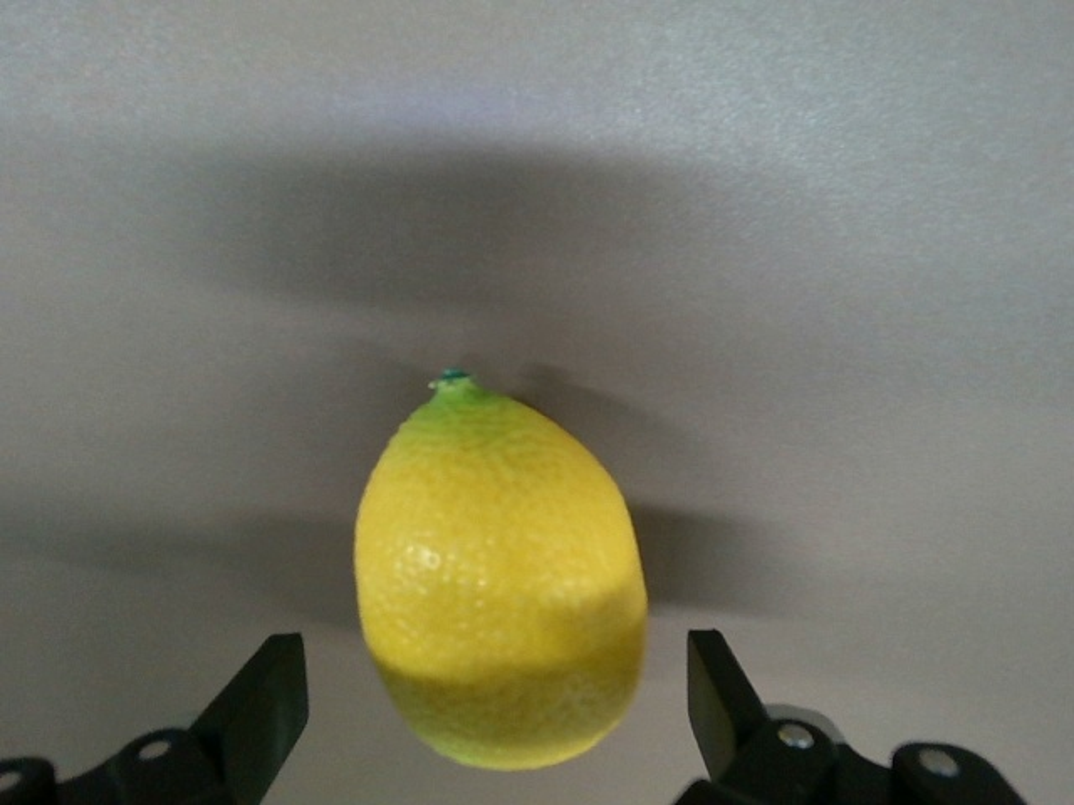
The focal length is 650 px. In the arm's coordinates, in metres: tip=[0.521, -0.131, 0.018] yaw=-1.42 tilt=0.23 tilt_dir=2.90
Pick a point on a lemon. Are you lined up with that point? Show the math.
Lemon: pixel (497, 569)
Going straight down, the gripper lands at: (498, 641)
Gap right in the image ~ 0.006 m
Gap up in the image ~ 0.045 m
Image right, in the arm's axes = (cos(yaw), sin(yaw)) = (cos(-1.42), sin(-1.42)) = (0.150, -0.989)
Image up, in the arm's axes = (-sin(yaw), cos(yaw)) = (0.989, 0.150)
Move = gap right * image right + gap up * image up = 0.006 * (0.150, -0.989) + 0.045 * (0.989, 0.150) = (0.045, 0.001) m
Goal = tip + move = (0.521, -0.131) + (0.045, 0.001) = (0.566, -0.130) m
Distance to move = sqrt(0.045**2 + 0.001**2) = 0.045 m
Lined up (within 0.02 m)? 0.045 >= 0.02, so no
